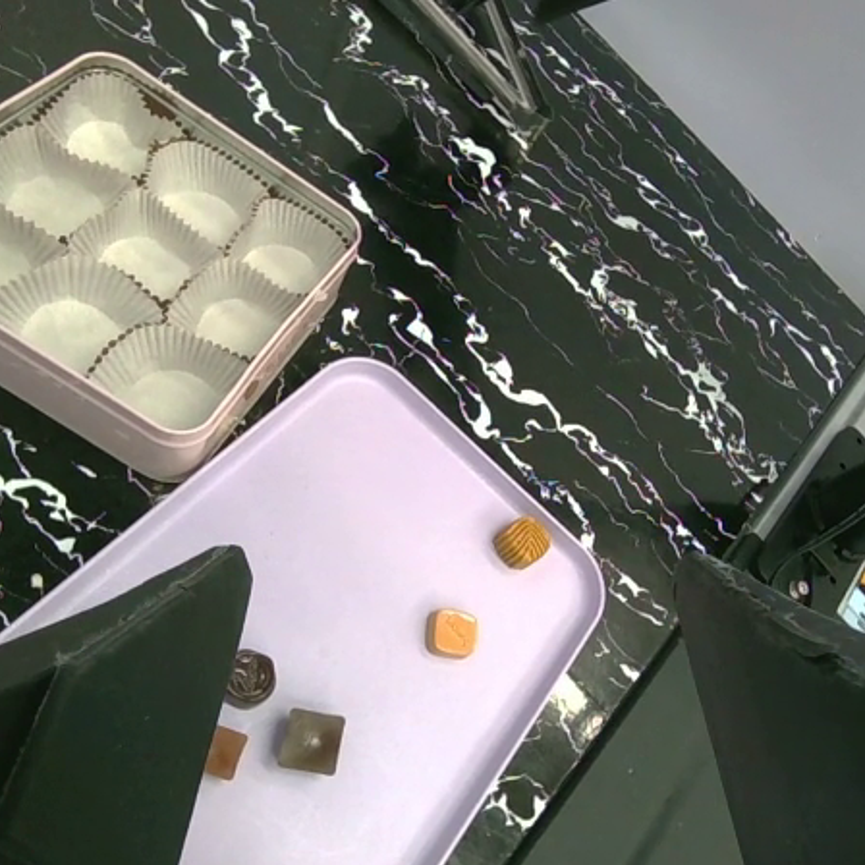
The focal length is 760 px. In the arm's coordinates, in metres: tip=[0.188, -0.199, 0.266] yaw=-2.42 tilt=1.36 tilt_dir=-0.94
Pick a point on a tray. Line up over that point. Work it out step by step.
Tray: at (362, 506)
Going straight down, the gripper lands at: (253, 735)
Offset right in the picture ≈ 0.044 m
Offset up in the picture ≈ 0.127 m
Picture right, in the arm's axes = (cos(yaw), sin(yaw)) = (cos(-2.42), sin(-2.42)) = (-0.751, -0.661)
Picture up, in the arm's axes = (-sin(yaw), cos(yaw)) = (0.661, -0.751)
Move = offset right * picture right + offset up * picture up = 0.044 * (-0.751, -0.661) + 0.127 * (0.661, -0.751) = (0.051, -0.124) m
Target = tip + move = (0.188, -0.199) + (0.051, -0.124) = (0.239, -0.323) m
Distance to move = sqrt(0.051^2 + (-0.124)^2) = 0.134 m
Lined up already (within 0.02 m)? 0.134 >= 0.02, so no
